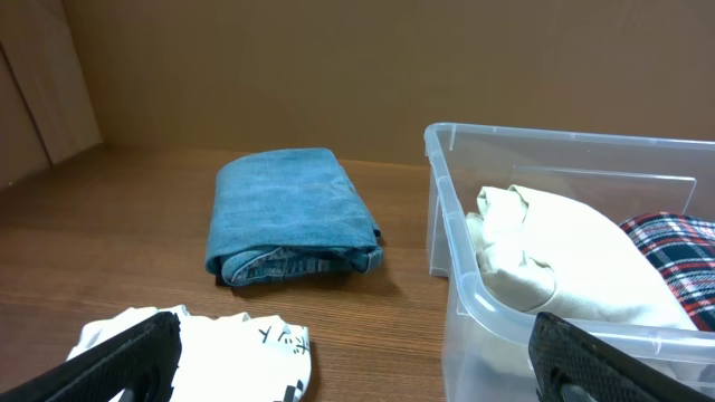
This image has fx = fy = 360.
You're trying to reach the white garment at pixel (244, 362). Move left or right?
left
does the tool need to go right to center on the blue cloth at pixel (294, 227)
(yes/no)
no
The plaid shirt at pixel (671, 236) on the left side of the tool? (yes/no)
no
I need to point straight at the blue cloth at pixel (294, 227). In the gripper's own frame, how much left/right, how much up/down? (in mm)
left: 63 mm, down: 106 mm
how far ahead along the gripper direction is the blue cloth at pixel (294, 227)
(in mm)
236 mm
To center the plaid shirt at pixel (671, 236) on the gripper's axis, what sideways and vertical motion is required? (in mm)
right: 291 mm, down: 103 mm
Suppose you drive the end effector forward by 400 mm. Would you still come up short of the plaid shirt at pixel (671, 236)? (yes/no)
no
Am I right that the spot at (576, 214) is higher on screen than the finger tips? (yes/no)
yes
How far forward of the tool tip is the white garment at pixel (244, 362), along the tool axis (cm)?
10.0 cm
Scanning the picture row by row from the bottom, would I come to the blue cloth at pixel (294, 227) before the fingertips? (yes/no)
no
